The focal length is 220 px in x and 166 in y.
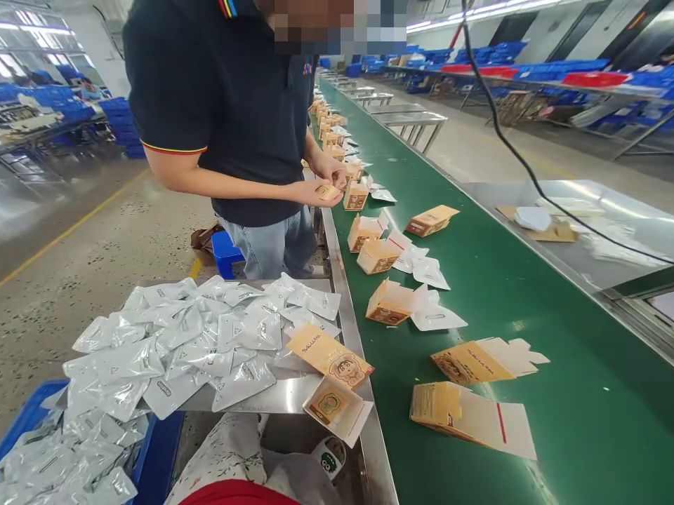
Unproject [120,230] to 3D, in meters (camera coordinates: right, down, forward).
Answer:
(-2.184, -0.312, 1.817)

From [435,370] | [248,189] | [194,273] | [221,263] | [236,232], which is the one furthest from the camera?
[194,273]

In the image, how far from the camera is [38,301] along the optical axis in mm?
1187

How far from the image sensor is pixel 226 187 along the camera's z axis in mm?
468

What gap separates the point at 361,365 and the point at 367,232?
1.490 ft

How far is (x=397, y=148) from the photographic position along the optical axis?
1.594m

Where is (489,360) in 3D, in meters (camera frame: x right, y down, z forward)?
(0.236, 0.232, 0.423)

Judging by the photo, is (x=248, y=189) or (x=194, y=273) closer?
(x=248, y=189)

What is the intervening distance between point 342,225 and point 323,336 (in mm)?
753

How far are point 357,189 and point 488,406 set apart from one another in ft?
2.755

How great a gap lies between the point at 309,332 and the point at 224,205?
504 mm

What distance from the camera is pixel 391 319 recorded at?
57.0cm

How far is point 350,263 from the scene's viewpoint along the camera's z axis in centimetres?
78.6

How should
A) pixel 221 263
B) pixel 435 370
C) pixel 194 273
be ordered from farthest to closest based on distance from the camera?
pixel 194 273 → pixel 221 263 → pixel 435 370

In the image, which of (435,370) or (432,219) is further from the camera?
(432,219)

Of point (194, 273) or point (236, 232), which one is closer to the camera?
point (236, 232)

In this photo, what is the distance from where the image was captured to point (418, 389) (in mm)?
475

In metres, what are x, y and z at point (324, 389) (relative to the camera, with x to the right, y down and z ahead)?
(-0.026, 0.369, 0.450)

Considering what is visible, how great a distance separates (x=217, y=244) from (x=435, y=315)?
1.092m

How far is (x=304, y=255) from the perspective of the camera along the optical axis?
1210 millimetres

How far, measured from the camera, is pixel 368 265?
2.286 ft

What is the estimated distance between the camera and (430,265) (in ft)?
2.523

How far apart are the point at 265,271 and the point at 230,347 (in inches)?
19.17
